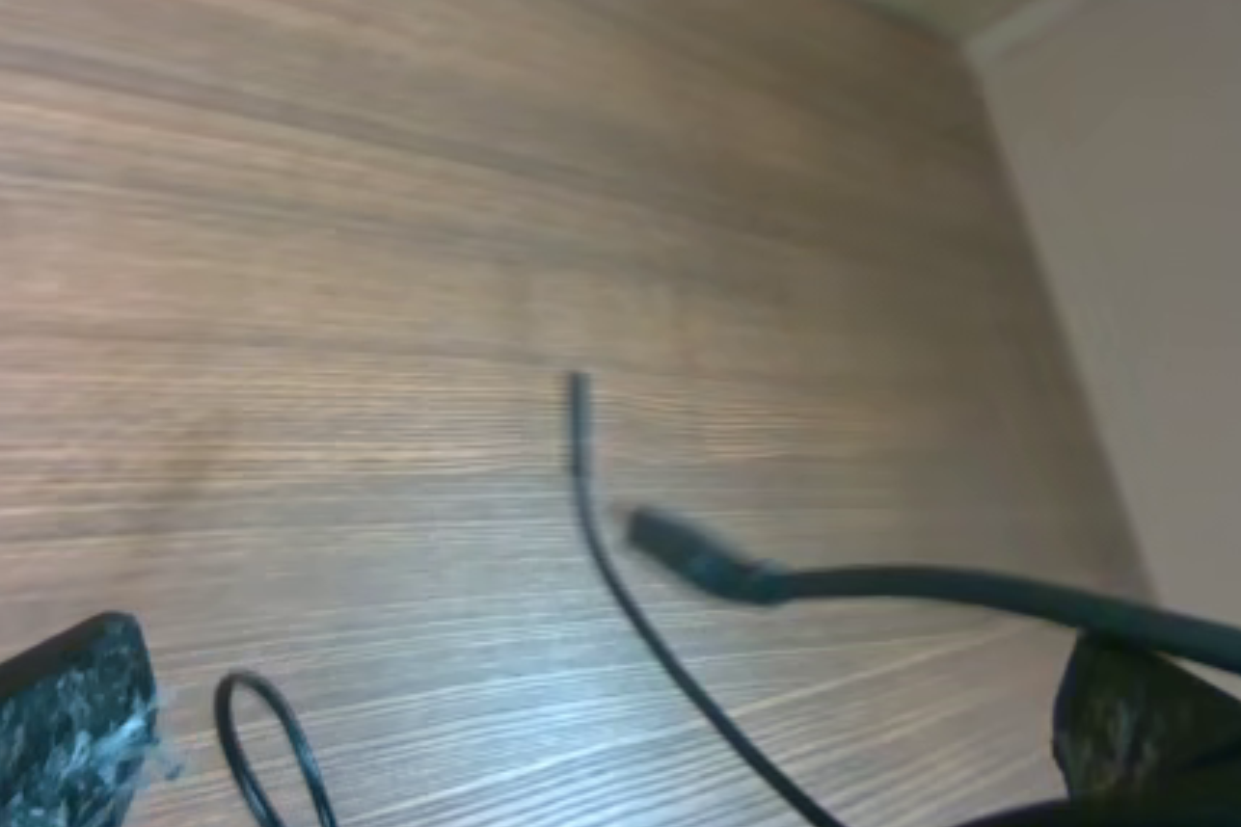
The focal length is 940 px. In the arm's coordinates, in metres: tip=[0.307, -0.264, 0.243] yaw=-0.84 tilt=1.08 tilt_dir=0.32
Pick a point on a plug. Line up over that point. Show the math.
Plug: pixel (687, 553)
Spot straight below the gripper: (93, 768)
Error right in the image ≈ 0.241 m
Error up in the image ≈ 0.107 m
Image right, in the arm's axes = (cos(yaw), sin(yaw)) = (cos(-0.84), sin(-0.84)) = (0.667, -0.745)
Image up, in the arm's axes = (-sin(yaw), cos(yaw)) = (0.745, 0.667)
Move = error right · image right + error up · image up = 0.241 · (0.667, -0.745) + 0.107 · (0.745, 0.667) = (0.240, -0.108) m
Goal = tip + move = (0.307, -0.264) + (0.240, -0.108) = (0.547, -0.372) m
Length of the move = √(0.240² + (-0.108)²) = 0.263 m
Lined up before the move (within 0.02 m)? 0.263 ≥ 0.02, so no
